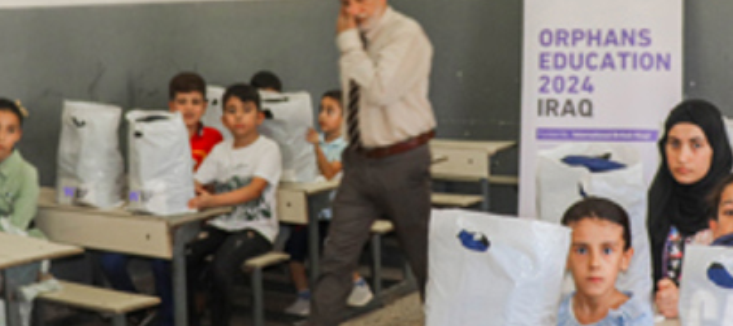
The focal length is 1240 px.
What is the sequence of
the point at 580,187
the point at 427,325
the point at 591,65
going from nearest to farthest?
the point at 427,325 < the point at 580,187 < the point at 591,65

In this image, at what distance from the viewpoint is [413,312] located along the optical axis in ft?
18.1

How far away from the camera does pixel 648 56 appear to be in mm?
6116

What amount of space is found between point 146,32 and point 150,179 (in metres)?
1.43

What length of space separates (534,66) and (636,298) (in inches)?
146

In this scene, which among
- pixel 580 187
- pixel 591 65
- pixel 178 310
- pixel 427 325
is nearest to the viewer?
pixel 427 325

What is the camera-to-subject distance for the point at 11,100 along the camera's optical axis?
16.4ft

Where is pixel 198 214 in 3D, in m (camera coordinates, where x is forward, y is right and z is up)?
(4.67, -0.63, -0.19)

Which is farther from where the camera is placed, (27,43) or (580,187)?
(27,43)

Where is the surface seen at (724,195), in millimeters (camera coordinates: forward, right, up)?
(2775, 807, -72)

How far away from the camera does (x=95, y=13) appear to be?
5.59 metres

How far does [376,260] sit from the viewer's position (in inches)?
226

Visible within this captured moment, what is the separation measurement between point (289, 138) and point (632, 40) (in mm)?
1875

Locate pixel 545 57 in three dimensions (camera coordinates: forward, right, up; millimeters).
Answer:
(6318, 916, 537)

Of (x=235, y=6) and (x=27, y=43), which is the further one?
(x=235, y=6)

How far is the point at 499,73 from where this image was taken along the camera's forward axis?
7064mm

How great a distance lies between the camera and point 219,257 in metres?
4.97

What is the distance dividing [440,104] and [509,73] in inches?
19.6

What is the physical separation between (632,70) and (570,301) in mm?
3618

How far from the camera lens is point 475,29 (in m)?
7.07

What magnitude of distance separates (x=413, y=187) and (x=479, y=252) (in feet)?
6.42

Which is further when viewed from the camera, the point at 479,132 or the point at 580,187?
the point at 479,132

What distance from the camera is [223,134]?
5585mm
